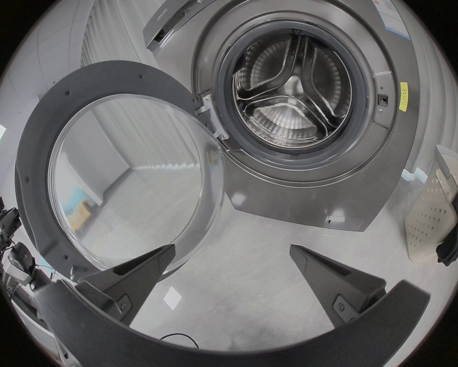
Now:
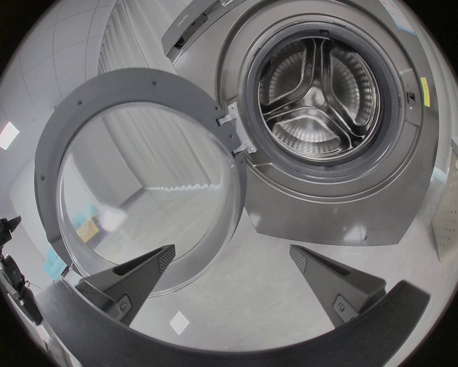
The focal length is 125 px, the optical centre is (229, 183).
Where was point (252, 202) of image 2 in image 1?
[228, 182]
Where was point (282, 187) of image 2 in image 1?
[251, 171]
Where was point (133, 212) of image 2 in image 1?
[122, 193]
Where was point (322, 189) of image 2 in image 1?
[285, 175]
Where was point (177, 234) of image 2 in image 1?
[165, 211]
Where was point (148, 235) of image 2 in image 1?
[138, 214]
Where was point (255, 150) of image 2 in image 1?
[227, 137]
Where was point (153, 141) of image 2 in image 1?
[138, 121]
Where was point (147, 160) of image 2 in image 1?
[133, 140]
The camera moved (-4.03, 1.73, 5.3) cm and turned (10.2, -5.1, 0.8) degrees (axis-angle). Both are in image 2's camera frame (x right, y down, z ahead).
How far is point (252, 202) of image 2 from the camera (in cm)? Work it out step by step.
Same point in image 1: (228, 182)
Lens distortion: small
Corrected for the turn = (228, 182) rotated by (-10.2, 5.1, -0.8) degrees = (239, 204)
Parallax in x = 239 − 252 = -13 px
Pixels from centre = 239 − 229 = 10 px
Depth = (focal length × move right − pixels from centre × move ahead) / parallax = (125 × (-4.03) − 10 × 5.3) / (-13) = (-503.75 − 53) / (-13) = -556.75 / (-13) = 42.8 cm
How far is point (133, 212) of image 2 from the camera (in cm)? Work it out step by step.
Same point in image 1: (122, 193)
Lens distortion: too large to triangulate
Depth by eye ≈ 177.3 cm
